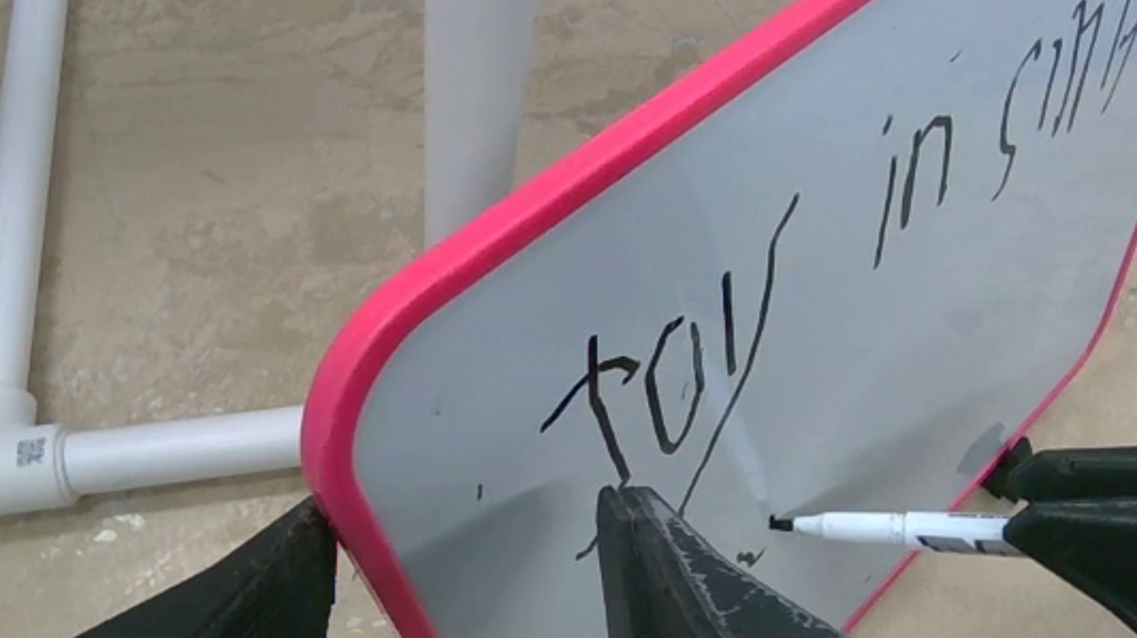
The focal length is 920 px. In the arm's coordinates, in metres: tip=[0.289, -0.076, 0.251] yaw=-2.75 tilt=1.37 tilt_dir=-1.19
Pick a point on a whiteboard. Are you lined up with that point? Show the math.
Whiteboard: at (760, 321)
Going straight down, the gripper lands at: (482, 502)
Offset right in the picture ≈ 0.055 m
Offset up in the picture ≈ 0.043 m
Picture right, in the arm's axes = (cos(yaw), sin(yaw)) = (cos(-2.75), sin(-2.75)) = (-0.924, -0.382)
Picture up, in the arm's axes = (-sin(yaw), cos(yaw)) = (0.382, -0.924)
Move = offset right · picture right + offset up · picture up = 0.055 · (-0.924, -0.382) + 0.043 · (0.382, -0.924) = (-0.034, -0.061) m
Goal = tip + move = (0.289, -0.076) + (-0.034, -0.061) = (0.255, -0.137) m
Distance to move = √((-0.034)² + (-0.061)²) = 0.070 m
Lined up (within 0.02 m)? 0.070 ≥ 0.02, so no
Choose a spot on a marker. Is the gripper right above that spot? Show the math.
Marker: at (954, 534)
Going straight down, the gripper lands at: (482, 502)
Offset right in the picture ≈ 0.116 m
Offset up in the picture ≈ 0.020 m (measured in the arm's xy plane; from this camera angle, the point appears below the landing spot)
Picture right, in the arm's axes = (cos(yaw), sin(yaw)) = (cos(-2.75), sin(-2.75)) = (-0.924, -0.382)
Picture up, in the arm's axes = (-sin(yaw), cos(yaw)) = (0.382, -0.924)
Move = offset right · picture right + offset up · picture up = 0.116 · (-0.924, -0.382) + 0.020 · (0.382, -0.924) = (-0.100, -0.063) m
Goal = tip + move = (0.289, -0.076) + (-0.100, -0.063) = (0.189, -0.139) m
Distance to move = √((-0.100)² + (-0.063)²) = 0.118 m
Lined up (within 0.02 m)? 0.118 ≥ 0.02, so no
